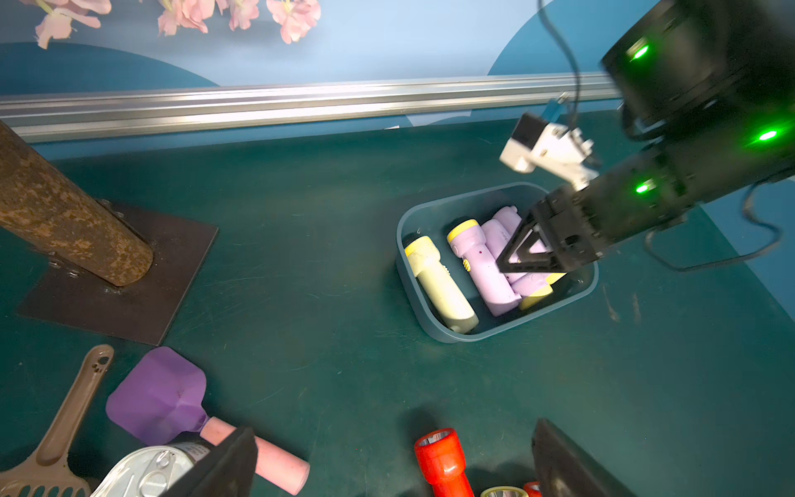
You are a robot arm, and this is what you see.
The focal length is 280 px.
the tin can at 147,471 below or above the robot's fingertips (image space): below
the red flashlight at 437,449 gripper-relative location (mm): right: 41, down: 170, forward: 94
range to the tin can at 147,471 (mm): 204
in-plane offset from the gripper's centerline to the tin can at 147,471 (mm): left: 182, down: 132
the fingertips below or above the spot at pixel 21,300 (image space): below
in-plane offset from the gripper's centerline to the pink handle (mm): left: 94, down: 173
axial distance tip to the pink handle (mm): 79
